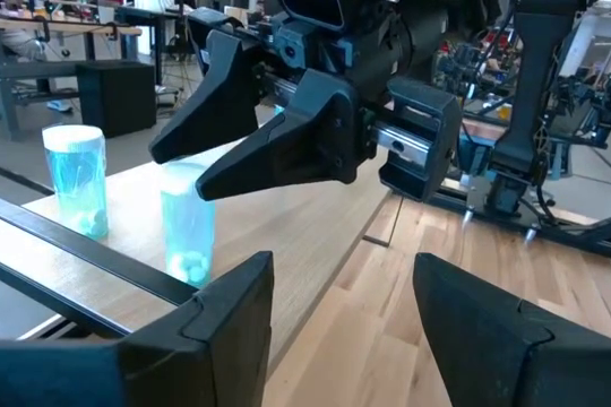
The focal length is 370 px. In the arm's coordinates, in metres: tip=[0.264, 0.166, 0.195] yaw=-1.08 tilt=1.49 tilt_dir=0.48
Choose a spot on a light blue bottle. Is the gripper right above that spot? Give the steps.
Light blue bottle: pixel (74, 143)
Going straight down, the gripper lands: below the image
Offset right in the image: about -0.137 m
Offset up in the image: about 0.091 m
Image right, in the arm's axes = (cos(yaw), sin(yaw)) = (cos(-1.08), sin(-1.08)) = (0.471, -0.882)
Image up, in the arm's axes = (-sin(yaw), cos(yaw)) = (0.882, 0.471)
Move = offset right * image right + offset up * image up = -0.137 * (0.471, -0.882) + 0.091 * (0.882, 0.471) = (0.016, 0.164) m
Target = tip + move = (0.264, 0.166) + (0.016, 0.164) = (0.280, 0.330) m
Length of the move = sqrt(0.016^2 + 0.164^2) = 0.165 m
Lined up (within 0.02 m)? 0.165 >= 0.02, so no
